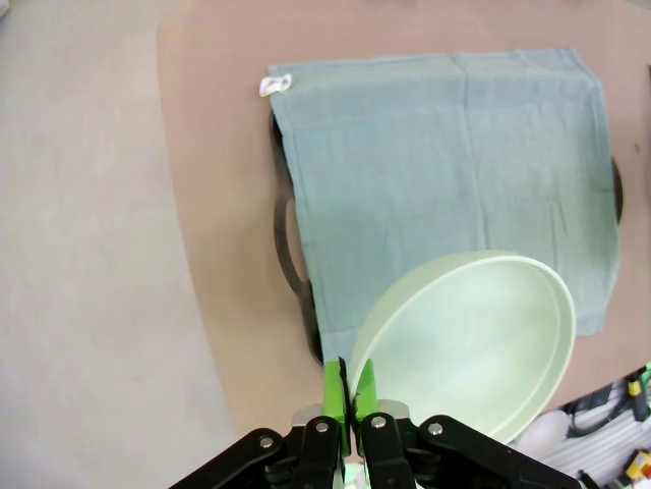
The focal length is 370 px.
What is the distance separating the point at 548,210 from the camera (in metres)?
0.38

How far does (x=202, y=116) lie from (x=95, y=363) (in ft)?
1.12

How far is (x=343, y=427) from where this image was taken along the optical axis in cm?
10.6

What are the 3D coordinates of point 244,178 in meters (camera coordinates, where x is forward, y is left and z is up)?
(0.371, 0.083, 0.074)

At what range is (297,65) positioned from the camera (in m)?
0.35

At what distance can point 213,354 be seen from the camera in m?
0.40

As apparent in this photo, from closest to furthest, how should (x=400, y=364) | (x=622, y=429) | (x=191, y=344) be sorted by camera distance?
1. (x=400, y=364)
2. (x=191, y=344)
3. (x=622, y=429)

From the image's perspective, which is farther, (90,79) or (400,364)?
(90,79)

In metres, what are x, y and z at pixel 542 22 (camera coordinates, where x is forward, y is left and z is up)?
(0.343, -0.273, 0.285)

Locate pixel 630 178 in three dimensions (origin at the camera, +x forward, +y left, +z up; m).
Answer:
(0.379, -0.422, 0.099)

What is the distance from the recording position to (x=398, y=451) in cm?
8.5

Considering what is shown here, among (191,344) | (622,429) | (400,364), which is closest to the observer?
(400,364)

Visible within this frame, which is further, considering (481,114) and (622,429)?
(622,429)

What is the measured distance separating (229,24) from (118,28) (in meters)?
0.14

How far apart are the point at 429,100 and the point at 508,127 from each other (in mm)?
98

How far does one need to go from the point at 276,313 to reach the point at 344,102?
23.1cm

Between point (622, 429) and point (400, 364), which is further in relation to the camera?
point (622, 429)

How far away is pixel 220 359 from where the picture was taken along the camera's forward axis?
40.4 cm

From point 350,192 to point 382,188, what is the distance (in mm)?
33

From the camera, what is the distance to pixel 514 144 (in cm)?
36.4

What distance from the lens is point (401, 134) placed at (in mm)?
360

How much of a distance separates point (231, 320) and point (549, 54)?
0.50m

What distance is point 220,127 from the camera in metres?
0.36
